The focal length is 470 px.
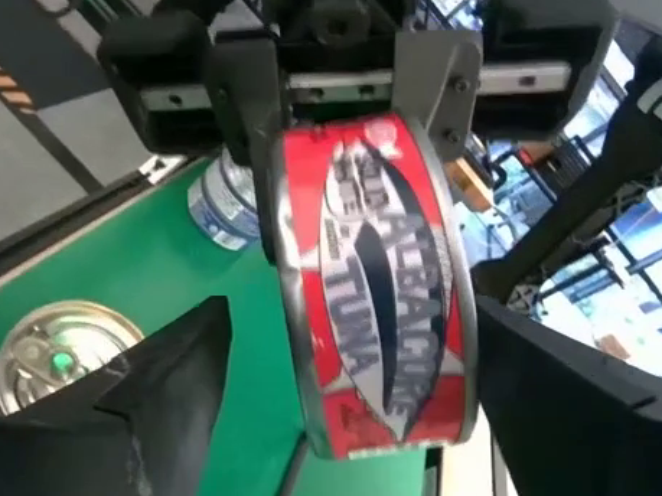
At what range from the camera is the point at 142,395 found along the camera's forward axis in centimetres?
6.1

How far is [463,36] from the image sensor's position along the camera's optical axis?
152 mm

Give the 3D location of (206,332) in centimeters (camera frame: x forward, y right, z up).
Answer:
(8.4, -2.2, -1.5)

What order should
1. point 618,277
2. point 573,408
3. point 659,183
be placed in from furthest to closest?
point 618,277 > point 659,183 > point 573,408

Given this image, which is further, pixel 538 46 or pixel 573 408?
pixel 538 46

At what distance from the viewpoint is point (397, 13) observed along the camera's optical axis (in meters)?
0.17

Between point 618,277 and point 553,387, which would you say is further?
point 618,277

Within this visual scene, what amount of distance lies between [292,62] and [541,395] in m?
0.15

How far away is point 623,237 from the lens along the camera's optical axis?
4.14 m

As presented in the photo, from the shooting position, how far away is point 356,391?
0.09 meters

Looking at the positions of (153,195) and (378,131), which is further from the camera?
(153,195)

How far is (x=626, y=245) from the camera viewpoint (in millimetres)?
4134

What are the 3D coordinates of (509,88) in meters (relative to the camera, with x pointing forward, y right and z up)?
(0.179, 0.067, 0.060)

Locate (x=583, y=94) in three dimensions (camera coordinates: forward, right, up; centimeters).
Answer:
(17.7, 9.4, 5.7)

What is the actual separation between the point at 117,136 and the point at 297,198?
1714 mm

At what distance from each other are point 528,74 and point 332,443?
15.0cm

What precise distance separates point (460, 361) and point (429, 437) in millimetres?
18

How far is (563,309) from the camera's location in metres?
4.26

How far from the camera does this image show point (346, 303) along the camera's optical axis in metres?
0.09

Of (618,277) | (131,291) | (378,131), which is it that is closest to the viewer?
(378,131)

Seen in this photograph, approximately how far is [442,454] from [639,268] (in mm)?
4612

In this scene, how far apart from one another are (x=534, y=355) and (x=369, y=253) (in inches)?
1.28

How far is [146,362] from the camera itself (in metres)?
0.07
